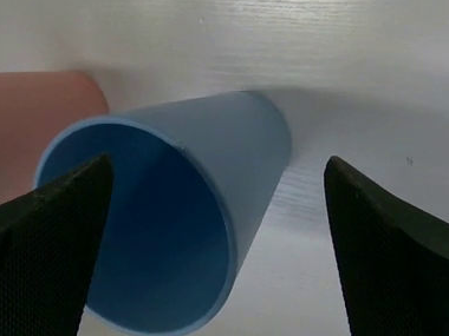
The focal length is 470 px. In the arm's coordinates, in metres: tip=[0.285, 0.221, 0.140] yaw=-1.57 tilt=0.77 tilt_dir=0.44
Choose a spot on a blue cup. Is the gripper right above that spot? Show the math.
Blue cup: pixel (199, 163)
Going straight down, the gripper lands at: (220, 163)
Error right in the picture ≈ -0.006 m
Error up in the picture ≈ 0.000 m
Picture right, in the arm's axes = (cos(yaw), sin(yaw)) = (cos(-1.57), sin(-1.57)) = (0.001, -1.000)
Picture up, in the arm's axes = (-sin(yaw), cos(yaw)) = (1.000, 0.001)
Move = error right · picture right + error up · picture up = -0.006 · (0.001, -1.000) + 0.000 · (1.000, 0.001) = (0.000, 0.006) m
Goal = tip + move = (0.285, 0.221) + (0.000, 0.006) = (0.285, 0.227) m
Length of the move = √(0.000² + 0.006²) = 0.006 m
Lined up (within 0.02 m)? 0.006 < 0.02, so yes
